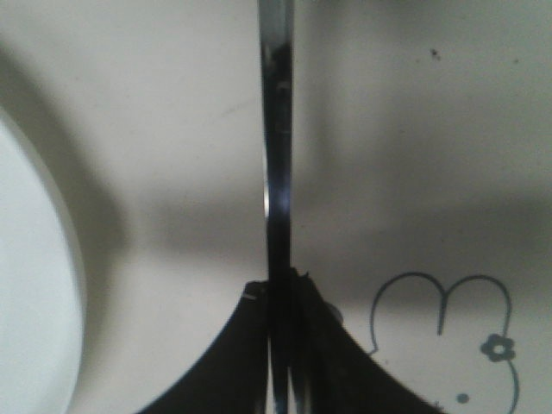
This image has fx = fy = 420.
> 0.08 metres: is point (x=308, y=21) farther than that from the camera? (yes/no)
Yes.
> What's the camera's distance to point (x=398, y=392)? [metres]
Approximately 0.066 metres.
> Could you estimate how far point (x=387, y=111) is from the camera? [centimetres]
Approximately 13.7 centimetres.
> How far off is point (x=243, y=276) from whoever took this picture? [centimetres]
Approximately 15.2 centimetres.
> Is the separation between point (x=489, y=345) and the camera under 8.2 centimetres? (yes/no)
No.
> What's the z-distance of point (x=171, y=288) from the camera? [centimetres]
Approximately 15.4 centimetres.
